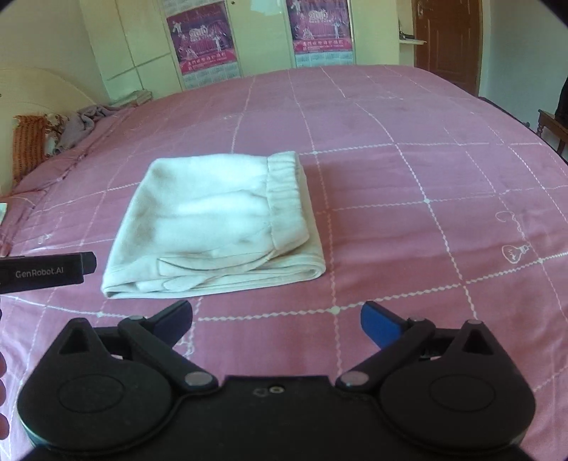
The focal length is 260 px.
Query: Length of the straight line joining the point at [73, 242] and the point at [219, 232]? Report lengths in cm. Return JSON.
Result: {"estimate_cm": 35.3}
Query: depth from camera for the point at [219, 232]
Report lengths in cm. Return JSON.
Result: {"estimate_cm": 32.7}
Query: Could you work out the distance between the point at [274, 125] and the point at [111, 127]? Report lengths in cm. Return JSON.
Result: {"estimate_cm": 90.6}
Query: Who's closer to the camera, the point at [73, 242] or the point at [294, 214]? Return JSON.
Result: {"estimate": "point at [294, 214]"}
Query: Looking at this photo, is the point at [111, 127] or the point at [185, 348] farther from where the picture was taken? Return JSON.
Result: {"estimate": "point at [111, 127]"}
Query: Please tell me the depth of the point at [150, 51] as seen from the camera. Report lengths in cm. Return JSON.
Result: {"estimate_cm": 126.2}
